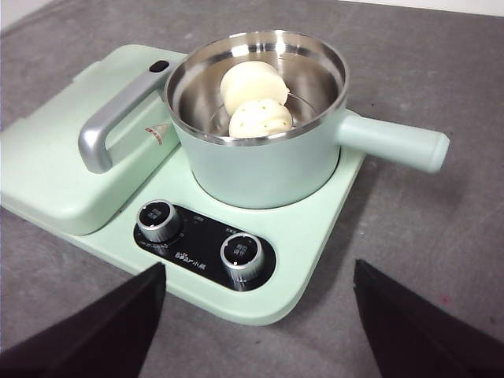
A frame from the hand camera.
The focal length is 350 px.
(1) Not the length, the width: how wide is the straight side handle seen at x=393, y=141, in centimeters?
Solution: 2.8 cm.
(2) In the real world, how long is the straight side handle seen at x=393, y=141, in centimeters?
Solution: 7.9 cm.
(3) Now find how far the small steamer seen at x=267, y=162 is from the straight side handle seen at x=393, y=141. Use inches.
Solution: 3.8 in.
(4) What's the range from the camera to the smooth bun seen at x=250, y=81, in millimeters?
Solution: 332 mm.
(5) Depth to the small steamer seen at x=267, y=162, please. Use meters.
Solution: 0.274 m.
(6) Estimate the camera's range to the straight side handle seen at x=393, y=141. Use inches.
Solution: 10.7 in.
